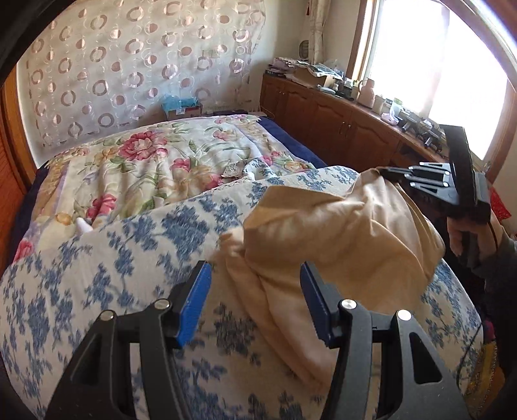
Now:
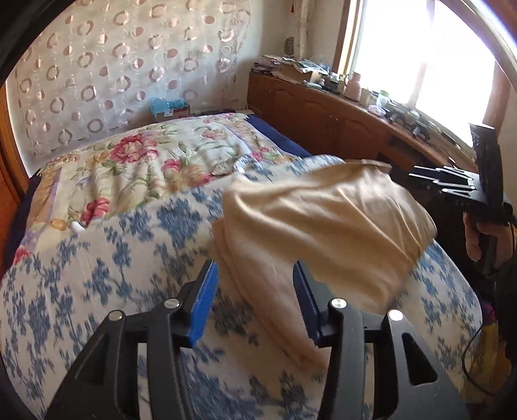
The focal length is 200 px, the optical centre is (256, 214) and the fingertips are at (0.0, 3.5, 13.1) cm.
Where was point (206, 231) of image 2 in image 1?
[213, 243]
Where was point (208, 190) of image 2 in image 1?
[217, 198]
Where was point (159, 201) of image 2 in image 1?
[165, 207]
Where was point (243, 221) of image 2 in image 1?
[252, 233]
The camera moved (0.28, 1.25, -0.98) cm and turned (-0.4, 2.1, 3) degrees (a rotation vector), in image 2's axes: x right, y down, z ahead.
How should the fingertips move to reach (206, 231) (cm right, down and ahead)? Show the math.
Same point in image 1: (213, 243)
Lens distortion: small
Without the rotation = (213, 243) rotated by (0.4, -2.1, -3) degrees = (207, 244)
Shift in y = 244 - 231 = 13 px
Pixels from centre = 244 - 214 = 30 px
Depth = (focal length * move down - pixels from centre * move ahead) / shift = (200 * 1.25 - 30 * (-0.98)) / 13 = (250 - (-29.4)) / 13 = 279.4 / 13 = 21.5 cm
Right of the camera = (x - centre x) * depth / focal length = (206 - 256) * 21.5 / 200 = -5.4 cm
Down from the camera = (y - centre y) * depth / focal length = (231 - 214) * 21.5 / 200 = 1.8 cm
Offset = (right, down, depth) - fingertips = (-5.4, 1.8, 21.5) - (0.0, 3.5, 13.1) = (-5.4, -1.7, 8.4) cm
Would the fingertips close on that exact spot? no
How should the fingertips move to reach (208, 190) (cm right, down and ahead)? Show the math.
Same point in image 1: (217, 198)
Lens distortion: small
Without the rotation = (217, 198) rotated by (0.4, -2.1, -3) degrees = (208, 199)
Shift in y = 199 - 190 = 9 px, too small to triangulate
Depth by eye ≈ 25.6 cm
Right of the camera ≈ -6.3 cm
Down from the camera ≈ -3.2 cm
Offset = (right, down, depth) - fingertips = (-6.3, -3.2, 25.6) - (0.0, 3.5, 13.1) = (-6.3, -6.7, 12.5) cm
Would the fingertips close on that exact spot? no
